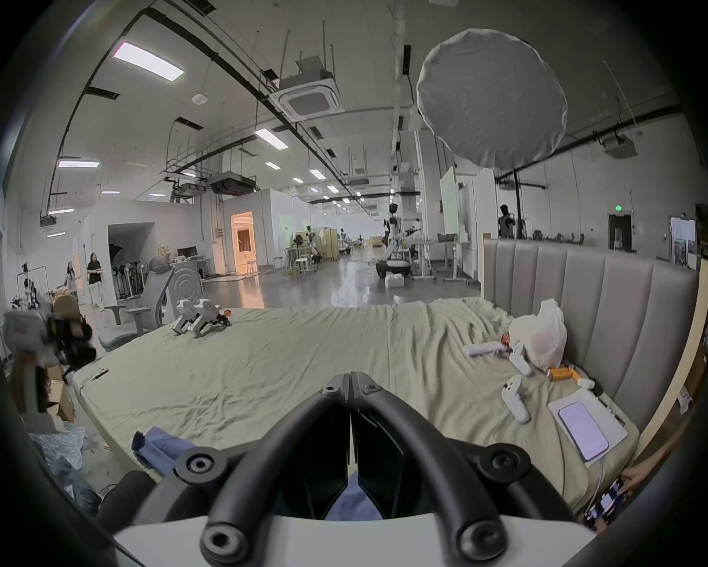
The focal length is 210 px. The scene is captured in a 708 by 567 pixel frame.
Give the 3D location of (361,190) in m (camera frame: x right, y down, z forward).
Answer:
(0.288, -3.439, 7.511)

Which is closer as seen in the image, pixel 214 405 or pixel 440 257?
pixel 214 405

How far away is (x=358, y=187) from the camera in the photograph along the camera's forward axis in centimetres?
743.6

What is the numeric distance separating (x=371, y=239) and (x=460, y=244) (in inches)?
141.92

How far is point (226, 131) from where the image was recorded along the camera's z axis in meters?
4.86

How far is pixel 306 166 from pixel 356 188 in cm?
208.4

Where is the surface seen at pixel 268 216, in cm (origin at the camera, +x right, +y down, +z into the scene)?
(-296.1, -230.1, 679.8)

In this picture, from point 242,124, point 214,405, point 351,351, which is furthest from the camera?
point 242,124

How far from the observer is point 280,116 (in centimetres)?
334.8

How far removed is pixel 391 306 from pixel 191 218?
830.0cm

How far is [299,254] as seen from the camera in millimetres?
6668

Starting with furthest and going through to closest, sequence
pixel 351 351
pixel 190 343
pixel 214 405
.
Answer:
pixel 190 343
pixel 351 351
pixel 214 405

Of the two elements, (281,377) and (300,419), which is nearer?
(300,419)

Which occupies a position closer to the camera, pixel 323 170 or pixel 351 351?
pixel 351 351

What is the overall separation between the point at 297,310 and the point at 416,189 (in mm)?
7152

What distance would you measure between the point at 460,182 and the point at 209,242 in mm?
7835

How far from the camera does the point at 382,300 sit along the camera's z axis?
117.42 inches

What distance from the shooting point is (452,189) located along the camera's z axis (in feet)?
11.72

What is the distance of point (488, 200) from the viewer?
2.36 meters

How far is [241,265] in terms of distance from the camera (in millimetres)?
7103

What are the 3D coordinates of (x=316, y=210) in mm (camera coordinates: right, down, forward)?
(-1379, -2700, 7590)

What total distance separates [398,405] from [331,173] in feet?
27.67

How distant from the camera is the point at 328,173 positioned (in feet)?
24.24
